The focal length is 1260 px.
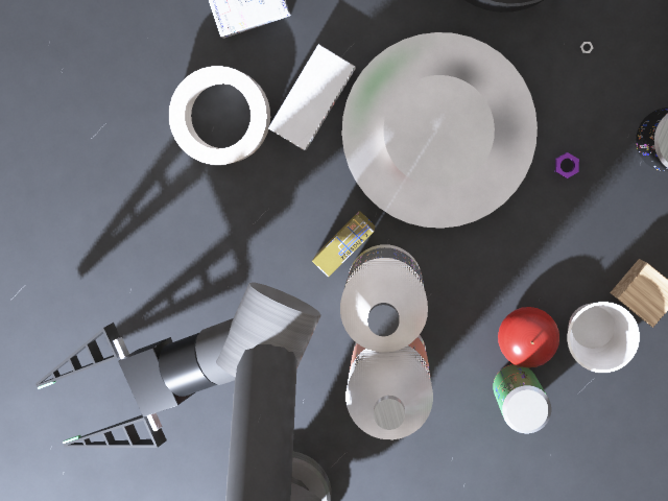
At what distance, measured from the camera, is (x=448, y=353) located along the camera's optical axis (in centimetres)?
149.6

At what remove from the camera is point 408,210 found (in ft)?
4.818

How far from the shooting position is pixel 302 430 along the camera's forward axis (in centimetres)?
151.3

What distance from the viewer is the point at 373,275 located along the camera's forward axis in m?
1.245

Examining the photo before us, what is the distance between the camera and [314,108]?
1.443m

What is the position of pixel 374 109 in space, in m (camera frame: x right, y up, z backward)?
(0.047, 0.165, -1.464)

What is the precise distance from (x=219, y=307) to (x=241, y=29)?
1.077 ft

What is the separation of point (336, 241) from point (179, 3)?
0.341m

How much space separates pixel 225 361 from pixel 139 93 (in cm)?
39.0

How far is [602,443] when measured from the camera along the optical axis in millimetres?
1498

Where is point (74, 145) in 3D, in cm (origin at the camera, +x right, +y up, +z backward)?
(-30.8, 12.4, -149.3)

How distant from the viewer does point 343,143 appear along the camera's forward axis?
4.798 feet

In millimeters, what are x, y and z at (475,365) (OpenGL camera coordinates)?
(168, -137, -1496)

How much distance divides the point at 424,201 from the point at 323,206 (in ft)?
0.392

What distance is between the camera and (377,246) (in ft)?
4.820

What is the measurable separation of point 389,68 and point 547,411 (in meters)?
0.430

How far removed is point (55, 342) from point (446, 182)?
0.506m

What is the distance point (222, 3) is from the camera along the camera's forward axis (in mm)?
1442
